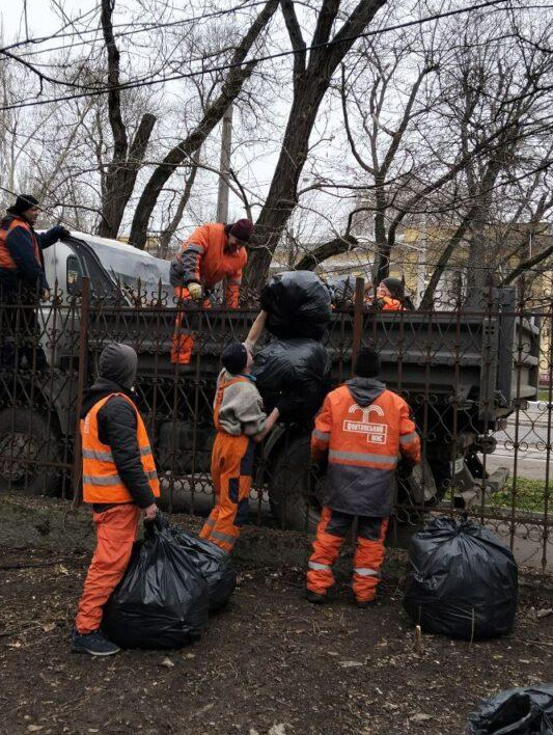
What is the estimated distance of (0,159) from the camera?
24894 mm

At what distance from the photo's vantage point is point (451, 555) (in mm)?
3600

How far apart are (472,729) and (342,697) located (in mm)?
991

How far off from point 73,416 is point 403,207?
574cm

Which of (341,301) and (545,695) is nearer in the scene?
(545,695)

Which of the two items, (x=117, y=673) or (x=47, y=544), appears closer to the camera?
(x=117, y=673)

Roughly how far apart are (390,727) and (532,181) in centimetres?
900

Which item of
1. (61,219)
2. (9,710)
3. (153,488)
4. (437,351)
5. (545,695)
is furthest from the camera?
(61,219)

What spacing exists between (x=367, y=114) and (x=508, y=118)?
4.06 meters

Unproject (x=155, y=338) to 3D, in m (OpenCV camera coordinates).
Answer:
(-0.91, -0.21, 5.20)

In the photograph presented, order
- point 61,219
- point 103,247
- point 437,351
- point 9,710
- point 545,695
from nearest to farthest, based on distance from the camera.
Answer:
point 545,695, point 9,710, point 437,351, point 103,247, point 61,219

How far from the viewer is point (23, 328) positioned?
5374 mm

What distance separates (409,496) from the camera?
446 cm

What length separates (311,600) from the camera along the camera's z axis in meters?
4.11

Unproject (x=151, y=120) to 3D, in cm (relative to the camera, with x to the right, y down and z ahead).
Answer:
(-214, -423, 1194)

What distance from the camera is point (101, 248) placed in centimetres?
702

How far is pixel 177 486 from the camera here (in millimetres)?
6706

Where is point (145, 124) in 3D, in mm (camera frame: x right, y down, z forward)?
(-2237, -4159, 11879)

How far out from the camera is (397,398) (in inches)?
159

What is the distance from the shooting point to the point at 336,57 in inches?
415

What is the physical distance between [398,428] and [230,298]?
1.81 m

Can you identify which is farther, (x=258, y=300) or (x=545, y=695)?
(x=258, y=300)

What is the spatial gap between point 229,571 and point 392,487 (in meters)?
1.03
